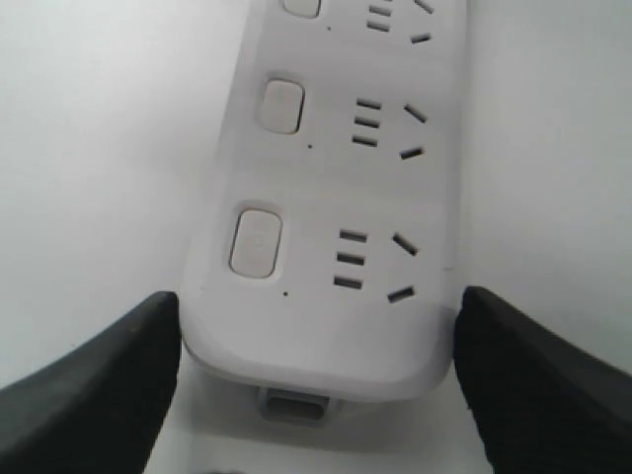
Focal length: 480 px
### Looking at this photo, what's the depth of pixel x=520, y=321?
9.8 centimetres or so.

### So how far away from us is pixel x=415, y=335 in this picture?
12.2 centimetres from the camera.

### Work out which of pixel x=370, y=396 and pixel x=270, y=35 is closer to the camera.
Pretty sure it's pixel x=370, y=396.

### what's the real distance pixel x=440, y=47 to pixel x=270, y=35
About 5.4 centimetres, straight-line.

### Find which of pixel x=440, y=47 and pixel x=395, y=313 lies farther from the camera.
Probably pixel x=440, y=47.

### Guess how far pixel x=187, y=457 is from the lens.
About 13.3 centimetres from the camera.

